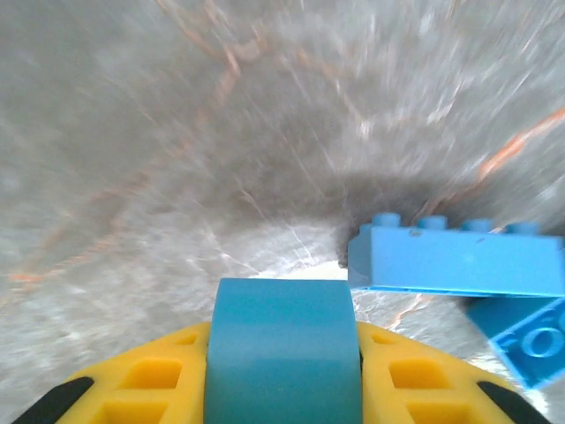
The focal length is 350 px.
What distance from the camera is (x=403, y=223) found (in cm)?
13.9

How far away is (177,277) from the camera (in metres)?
0.14

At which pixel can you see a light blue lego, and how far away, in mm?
(281, 353), 69 mm

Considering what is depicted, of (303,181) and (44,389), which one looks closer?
(303,181)

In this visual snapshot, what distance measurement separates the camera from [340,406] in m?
0.07

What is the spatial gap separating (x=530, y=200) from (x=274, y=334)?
0.12 m

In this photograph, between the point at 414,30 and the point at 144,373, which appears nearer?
the point at 144,373

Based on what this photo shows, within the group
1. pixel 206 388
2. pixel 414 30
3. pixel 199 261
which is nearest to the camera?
pixel 206 388

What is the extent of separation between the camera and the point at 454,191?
0.444ft

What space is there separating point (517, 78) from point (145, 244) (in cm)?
15.4

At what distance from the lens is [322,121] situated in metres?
0.13

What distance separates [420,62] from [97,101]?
11.6 cm

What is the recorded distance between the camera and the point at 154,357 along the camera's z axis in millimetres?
69

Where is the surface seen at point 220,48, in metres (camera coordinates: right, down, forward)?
(-0.020, -0.057, 0.120)

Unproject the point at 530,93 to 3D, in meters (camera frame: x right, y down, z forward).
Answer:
(0.092, -0.044, 0.125)

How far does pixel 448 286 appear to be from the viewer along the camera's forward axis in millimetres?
111

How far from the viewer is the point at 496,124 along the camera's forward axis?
12.8 centimetres
